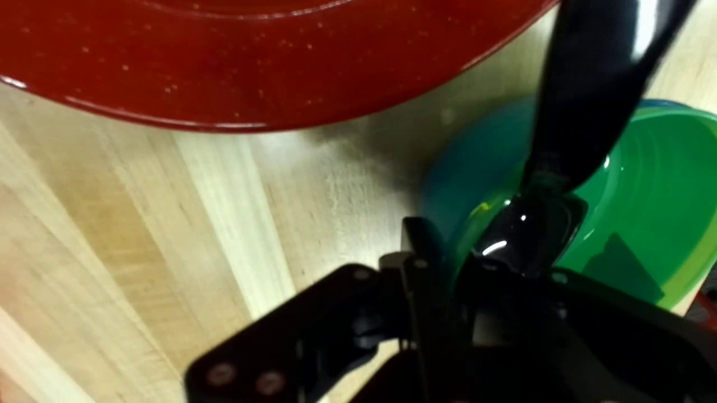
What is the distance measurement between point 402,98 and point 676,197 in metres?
0.115

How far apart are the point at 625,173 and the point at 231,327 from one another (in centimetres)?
20.7

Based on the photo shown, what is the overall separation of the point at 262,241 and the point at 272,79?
0.291 ft

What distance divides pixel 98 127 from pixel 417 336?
0.457 feet

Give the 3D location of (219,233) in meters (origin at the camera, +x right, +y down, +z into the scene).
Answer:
(-0.064, 0.015, 0.189)

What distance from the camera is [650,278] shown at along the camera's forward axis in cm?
16.8

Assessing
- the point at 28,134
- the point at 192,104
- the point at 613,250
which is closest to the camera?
the point at 192,104

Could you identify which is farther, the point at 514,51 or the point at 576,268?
the point at 576,268

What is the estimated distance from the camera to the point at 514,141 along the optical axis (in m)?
0.125

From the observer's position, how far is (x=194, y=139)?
16.1 cm

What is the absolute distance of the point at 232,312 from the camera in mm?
221

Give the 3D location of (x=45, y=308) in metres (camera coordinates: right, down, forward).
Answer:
(-0.152, 0.052, 0.199)

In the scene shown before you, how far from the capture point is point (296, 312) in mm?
101

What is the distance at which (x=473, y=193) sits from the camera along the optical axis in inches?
4.86

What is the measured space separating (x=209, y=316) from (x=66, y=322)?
2.68 inches

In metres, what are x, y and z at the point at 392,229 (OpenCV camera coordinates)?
(0.016, 0.014, 0.202)

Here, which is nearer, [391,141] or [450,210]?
[450,210]

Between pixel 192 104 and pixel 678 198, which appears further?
pixel 678 198

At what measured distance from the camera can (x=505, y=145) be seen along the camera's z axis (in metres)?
0.126

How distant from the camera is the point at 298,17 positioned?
0.129m

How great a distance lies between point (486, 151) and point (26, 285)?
209mm

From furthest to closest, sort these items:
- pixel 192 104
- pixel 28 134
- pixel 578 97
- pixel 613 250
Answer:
pixel 613 250
pixel 28 134
pixel 192 104
pixel 578 97

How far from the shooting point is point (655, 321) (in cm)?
10.1
